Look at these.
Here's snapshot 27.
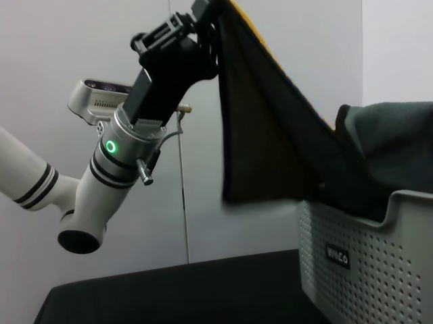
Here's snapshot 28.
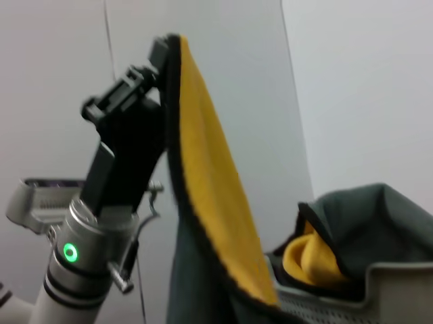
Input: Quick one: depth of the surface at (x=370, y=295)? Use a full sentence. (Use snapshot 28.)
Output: From where the picture was taken, the surface at (x=370, y=295) is about 356 mm away.
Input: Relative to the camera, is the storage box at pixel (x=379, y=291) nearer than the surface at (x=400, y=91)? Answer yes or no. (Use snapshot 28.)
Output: Yes.
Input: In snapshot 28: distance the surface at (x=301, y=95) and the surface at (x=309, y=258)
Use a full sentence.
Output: The Euclidean distance from the surface at (x=301, y=95) to the surface at (x=309, y=258) measures 586 mm.
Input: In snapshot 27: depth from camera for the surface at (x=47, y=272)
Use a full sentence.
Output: From where the picture was taken, the surface at (x=47, y=272) is about 761 mm away.
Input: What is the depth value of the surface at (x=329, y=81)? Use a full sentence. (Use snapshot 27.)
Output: The surface at (x=329, y=81) has a depth from the camera of 852 mm.
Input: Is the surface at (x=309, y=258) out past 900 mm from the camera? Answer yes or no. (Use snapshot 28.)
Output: No.
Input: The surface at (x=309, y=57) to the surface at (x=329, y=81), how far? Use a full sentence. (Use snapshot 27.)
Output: distance from the surface at (x=309, y=57) to the surface at (x=329, y=81) is roughly 66 mm
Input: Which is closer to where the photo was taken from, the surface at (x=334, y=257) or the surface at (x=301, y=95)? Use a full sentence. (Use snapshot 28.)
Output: For the surface at (x=334, y=257) versus the surface at (x=301, y=95), closer to the camera is the surface at (x=334, y=257).
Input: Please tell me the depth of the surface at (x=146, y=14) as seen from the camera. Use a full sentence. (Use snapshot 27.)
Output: In camera coordinates, the surface at (x=146, y=14) has a depth of 769 mm.
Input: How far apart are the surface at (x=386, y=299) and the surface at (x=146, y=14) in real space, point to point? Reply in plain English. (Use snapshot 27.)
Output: Straight-line distance, the surface at (x=386, y=299) to the surface at (x=146, y=14): 628 mm.
